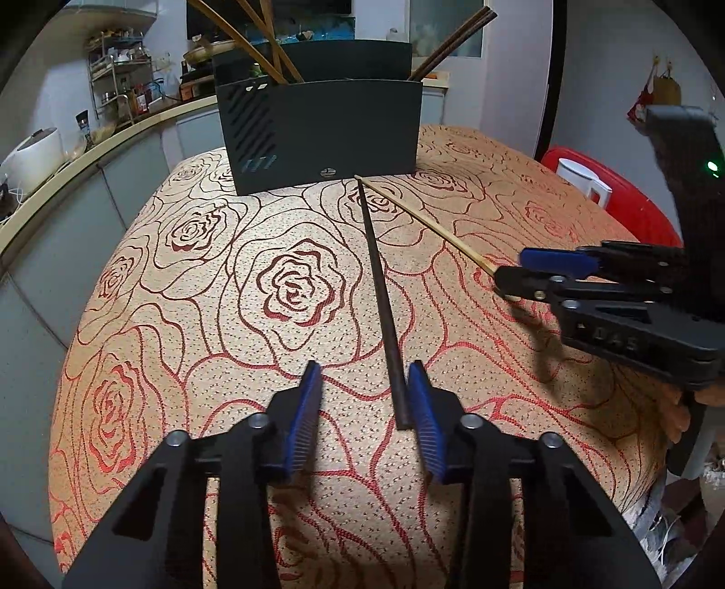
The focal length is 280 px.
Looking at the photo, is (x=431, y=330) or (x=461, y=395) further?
(x=431, y=330)

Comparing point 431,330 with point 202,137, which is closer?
point 431,330

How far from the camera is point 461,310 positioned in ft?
0.519

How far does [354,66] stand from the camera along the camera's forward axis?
0.736ft

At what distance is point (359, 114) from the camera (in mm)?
236

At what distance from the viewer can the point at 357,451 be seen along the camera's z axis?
0.344ft

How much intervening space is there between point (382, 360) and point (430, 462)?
6.6 centimetres

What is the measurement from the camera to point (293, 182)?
0.277 metres

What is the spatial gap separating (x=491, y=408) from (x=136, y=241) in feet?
1.125

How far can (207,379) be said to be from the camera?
12.5 centimetres

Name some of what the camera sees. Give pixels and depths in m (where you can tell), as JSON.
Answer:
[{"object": "black chopstick", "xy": [379, 281], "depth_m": 0.172}, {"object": "white kettle", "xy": [585, 181], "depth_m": 0.508}, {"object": "white rice cooker", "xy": [32, 150]}, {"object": "light wooden chopstick", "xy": [426, 222], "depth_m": 0.221}, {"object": "tablecloth", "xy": [181, 317], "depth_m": 0.153}, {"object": "dark utensil holder", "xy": [317, 132], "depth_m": 0.241}]

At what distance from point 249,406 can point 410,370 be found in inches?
3.01

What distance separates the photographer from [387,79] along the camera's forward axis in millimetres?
241

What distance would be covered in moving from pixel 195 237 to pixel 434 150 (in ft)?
1.154

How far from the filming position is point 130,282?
6.98 inches

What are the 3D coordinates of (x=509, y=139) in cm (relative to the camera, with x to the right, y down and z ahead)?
(56.8, -61.7, 83.2)

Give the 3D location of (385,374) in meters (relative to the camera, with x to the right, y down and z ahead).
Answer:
(0.011, 0.036, 0.130)

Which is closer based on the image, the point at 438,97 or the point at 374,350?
the point at 374,350
